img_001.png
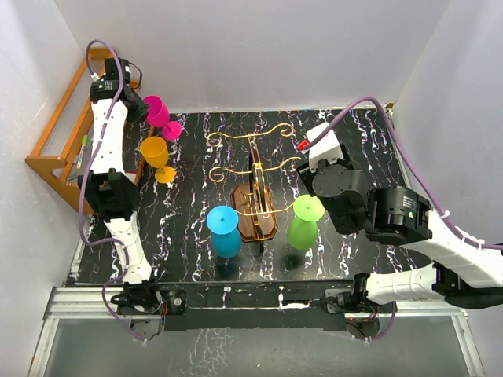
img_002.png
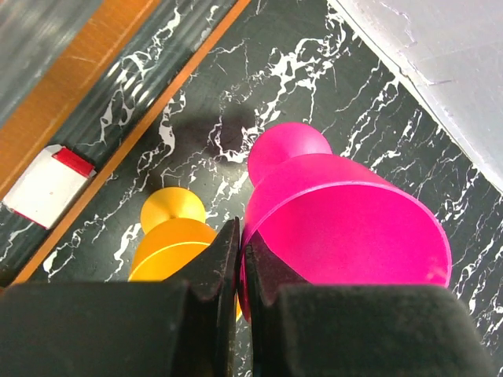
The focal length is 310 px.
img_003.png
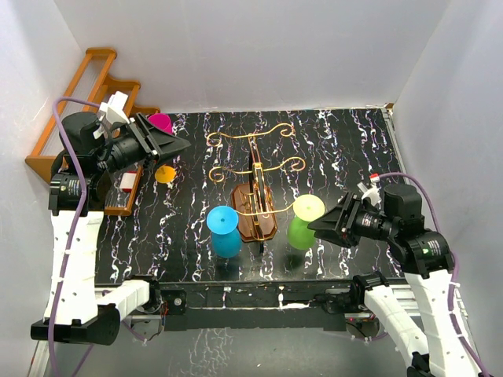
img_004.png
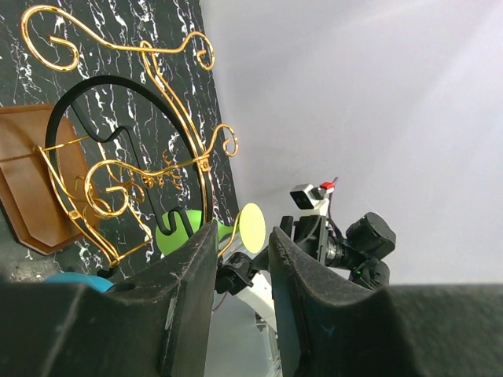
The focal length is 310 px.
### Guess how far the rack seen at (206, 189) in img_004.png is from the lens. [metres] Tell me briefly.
Looks like 0.342m.

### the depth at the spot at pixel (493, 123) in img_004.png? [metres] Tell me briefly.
About 0.649m from the camera.

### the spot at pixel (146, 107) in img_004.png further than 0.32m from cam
yes

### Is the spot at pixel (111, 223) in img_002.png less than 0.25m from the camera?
no

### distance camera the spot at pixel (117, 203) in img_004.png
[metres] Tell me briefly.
0.575m from the camera.

